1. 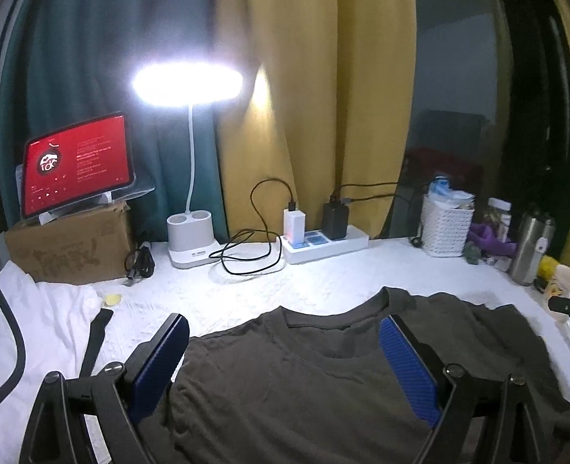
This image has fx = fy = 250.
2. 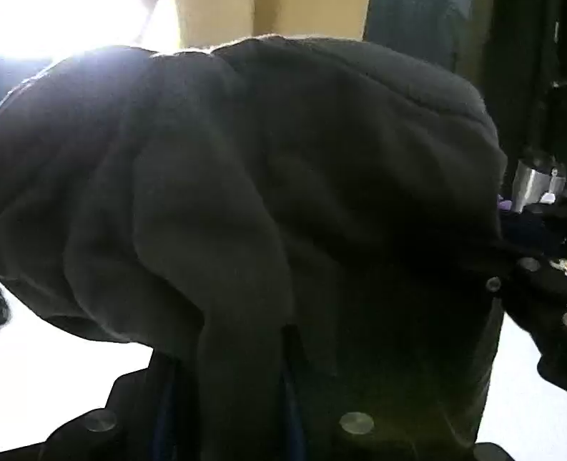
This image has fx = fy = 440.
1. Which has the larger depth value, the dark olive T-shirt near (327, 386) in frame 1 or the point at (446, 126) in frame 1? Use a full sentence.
Checking the dark olive T-shirt near (327, 386) in frame 1 against the point at (446, 126) in frame 1, the farther from the camera turns out to be the point at (446, 126) in frame 1.
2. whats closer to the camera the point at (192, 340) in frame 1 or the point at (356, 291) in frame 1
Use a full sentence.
The nearer to the camera, of the point at (192, 340) in frame 1 and the point at (356, 291) in frame 1, is the point at (192, 340) in frame 1.
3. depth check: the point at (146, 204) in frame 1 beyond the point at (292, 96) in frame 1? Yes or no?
Yes.
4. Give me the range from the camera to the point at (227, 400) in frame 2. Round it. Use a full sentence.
Looking through the camera, the point at (227, 400) in frame 2 is about 9 cm away.
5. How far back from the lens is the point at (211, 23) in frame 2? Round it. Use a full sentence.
The point at (211, 23) in frame 2 appears at a camera distance of 48 cm.
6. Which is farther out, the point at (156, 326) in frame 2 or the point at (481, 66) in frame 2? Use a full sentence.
Between the point at (156, 326) in frame 2 and the point at (481, 66) in frame 2, the one lying at greater depth is the point at (481, 66) in frame 2.
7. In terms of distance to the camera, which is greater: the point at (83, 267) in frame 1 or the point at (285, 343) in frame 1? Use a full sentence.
Between the point at (83, 267) in frame 1 and the point at (285, 343) in frame 1, the object deeper in the scene is the point at (83, 267) in frame 1.
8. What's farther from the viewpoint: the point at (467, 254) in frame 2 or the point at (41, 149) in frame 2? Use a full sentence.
Seen from the camera, of the point at (467, 254) in frame 2 and the point at (41, 149) in frame 2 the further one is the point at (467, 254) in frame 2.
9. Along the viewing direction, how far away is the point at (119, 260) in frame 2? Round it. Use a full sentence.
By my estimate, the point at (119, 260) in frame 2 is 10 cm from the camera.
